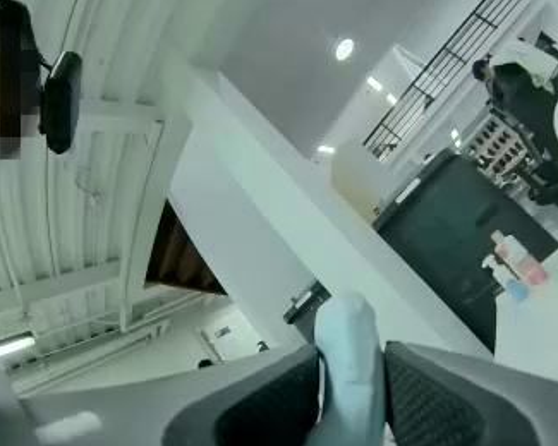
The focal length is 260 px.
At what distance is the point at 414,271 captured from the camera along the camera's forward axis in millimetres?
994

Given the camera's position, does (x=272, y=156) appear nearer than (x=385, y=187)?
Yes

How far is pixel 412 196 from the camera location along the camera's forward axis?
3.058ft

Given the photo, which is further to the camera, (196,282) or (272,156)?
(196,282)

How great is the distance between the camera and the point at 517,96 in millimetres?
794

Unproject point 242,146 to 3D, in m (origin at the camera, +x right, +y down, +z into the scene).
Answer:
(-0.162, -0.326, 1.118)

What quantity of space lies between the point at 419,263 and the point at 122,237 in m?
2.32

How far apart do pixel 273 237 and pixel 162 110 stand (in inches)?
44.49

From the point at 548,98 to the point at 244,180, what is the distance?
148.5 centimetres

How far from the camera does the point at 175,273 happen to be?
305.4 cm

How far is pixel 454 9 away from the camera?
13.567 ft

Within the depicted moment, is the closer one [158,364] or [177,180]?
[177,180]

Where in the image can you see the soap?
[347, 405]

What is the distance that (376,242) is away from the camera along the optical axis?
970 mm

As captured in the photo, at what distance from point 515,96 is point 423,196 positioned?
0.71 m

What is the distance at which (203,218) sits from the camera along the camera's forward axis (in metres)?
1.86

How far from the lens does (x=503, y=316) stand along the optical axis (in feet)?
1.77

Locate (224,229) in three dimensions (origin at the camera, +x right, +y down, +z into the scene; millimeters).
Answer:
(-363, 40, 1754)
